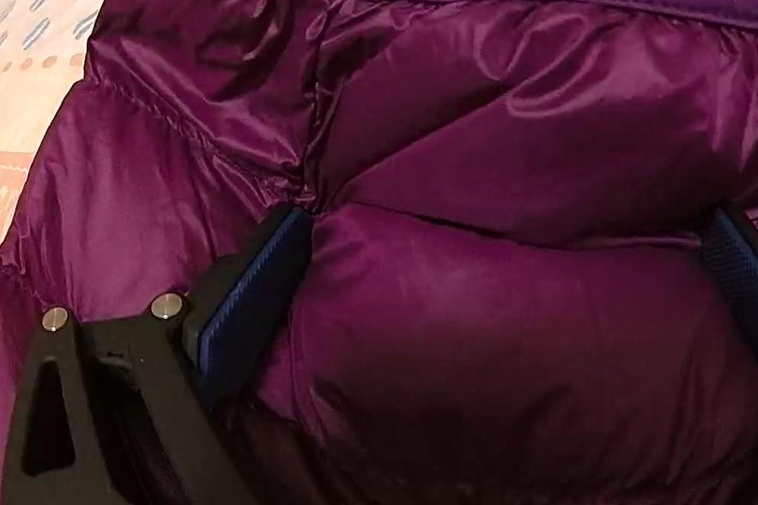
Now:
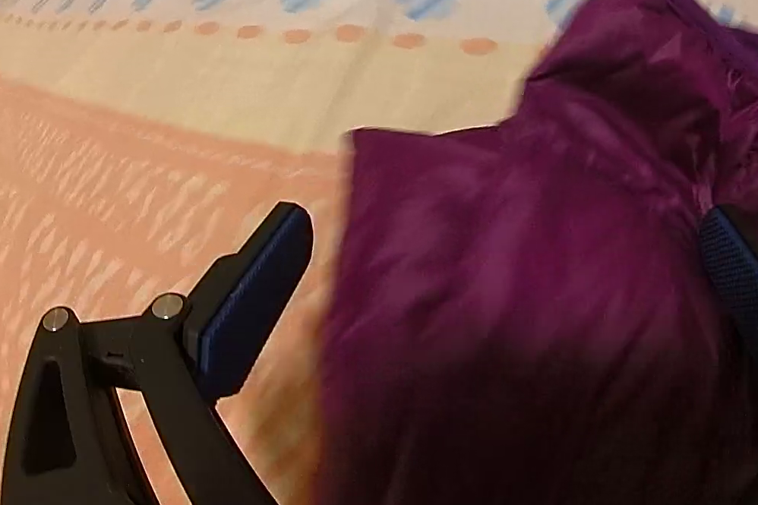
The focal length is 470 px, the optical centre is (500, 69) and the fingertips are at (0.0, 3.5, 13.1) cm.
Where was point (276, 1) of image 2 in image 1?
[73, 29]
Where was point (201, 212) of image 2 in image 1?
[2, 215]
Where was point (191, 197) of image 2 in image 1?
out of view
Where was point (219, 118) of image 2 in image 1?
[21, 138]
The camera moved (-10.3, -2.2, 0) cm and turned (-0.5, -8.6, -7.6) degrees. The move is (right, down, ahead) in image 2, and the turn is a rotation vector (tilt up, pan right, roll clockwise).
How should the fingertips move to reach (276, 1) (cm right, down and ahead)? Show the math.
Match in image 1: (73, 29)
Lens distortion: too large to triangulate
Depth ≈ 23.1 cm
Right of the camera ≈ -12.1 cm
Down from the camera ≈ -3.7 cm
Offset = (right, down, depth) − fingertips = (-12.1, -3.7, 23.1) − (0.0, 3.5, 13.1) = (-12.1, -7.2, 10.0) cm
Between the fingers? no
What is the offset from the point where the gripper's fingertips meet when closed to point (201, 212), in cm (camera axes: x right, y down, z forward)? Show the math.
Match in image 1: (2, 215)
Lens distortion: too large to triangulate
Depth ≈ 14.6 cm
Right of the camera ≈ -11.4 cm
Down from the camera ≈ 5.4 cm
Offset = (right, down, depth) − fingertips = (-11.4, 5.4, 14.6) − (0.0, 3.5, 13.1) = (-11.4, 1.9, 1.5) cm
Between the fingers? no
